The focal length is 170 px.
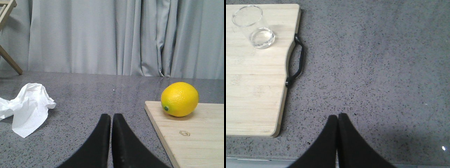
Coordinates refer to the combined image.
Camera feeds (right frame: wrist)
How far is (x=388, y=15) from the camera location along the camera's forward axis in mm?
374

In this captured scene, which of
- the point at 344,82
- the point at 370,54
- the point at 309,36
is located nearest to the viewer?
the point at 344,82

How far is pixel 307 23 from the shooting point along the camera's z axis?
37.1cm

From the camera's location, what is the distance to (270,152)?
25.2cm

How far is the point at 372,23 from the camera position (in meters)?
0.364

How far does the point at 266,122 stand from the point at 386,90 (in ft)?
0.643

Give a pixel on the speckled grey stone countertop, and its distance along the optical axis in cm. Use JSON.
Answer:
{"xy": [383, 70], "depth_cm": 31.1}

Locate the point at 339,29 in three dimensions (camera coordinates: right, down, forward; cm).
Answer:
(0.1, -10.7, 36.0)

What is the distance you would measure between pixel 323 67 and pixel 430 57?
0.649ft

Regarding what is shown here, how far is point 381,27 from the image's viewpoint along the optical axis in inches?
14.08

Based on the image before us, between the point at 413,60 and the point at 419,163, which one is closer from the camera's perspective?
the point at 419,163

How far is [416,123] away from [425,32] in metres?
0.189

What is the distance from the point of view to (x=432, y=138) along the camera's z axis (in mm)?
255

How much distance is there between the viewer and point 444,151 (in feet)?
0.807

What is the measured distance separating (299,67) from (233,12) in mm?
205

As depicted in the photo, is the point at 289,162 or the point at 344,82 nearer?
the point at 289,162

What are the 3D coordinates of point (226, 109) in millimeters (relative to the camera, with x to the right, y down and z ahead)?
(-174, 45, 267)

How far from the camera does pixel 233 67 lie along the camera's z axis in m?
0.304
